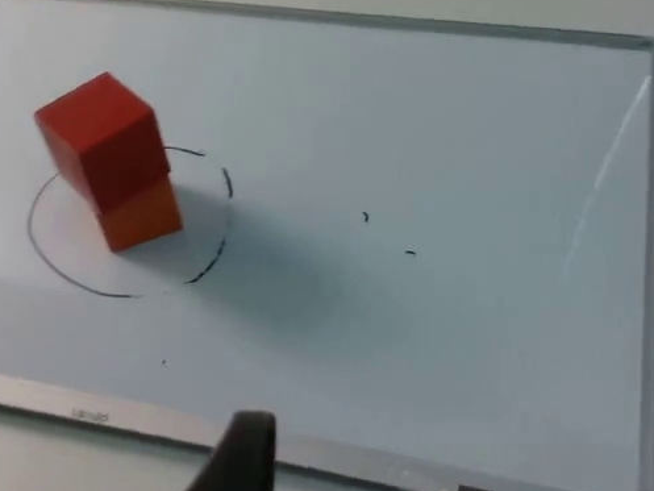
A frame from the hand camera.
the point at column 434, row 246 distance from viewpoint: 50 cm
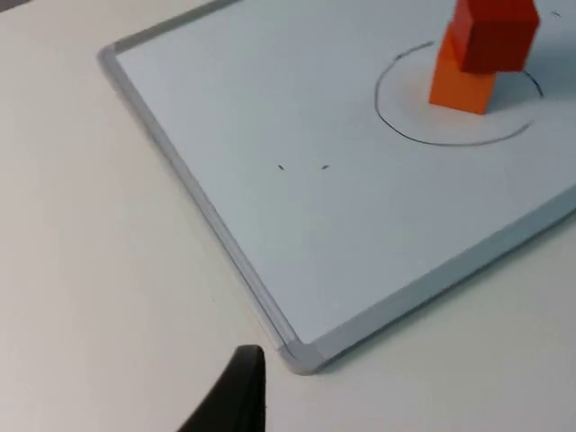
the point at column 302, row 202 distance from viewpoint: 46 cm
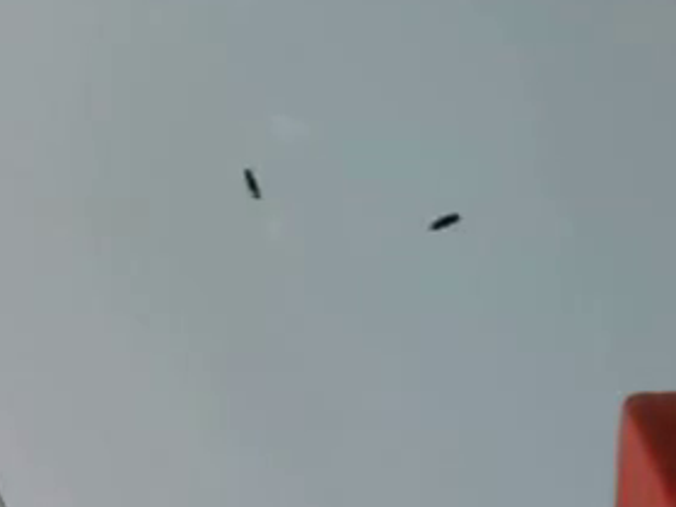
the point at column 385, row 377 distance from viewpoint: 29 cm
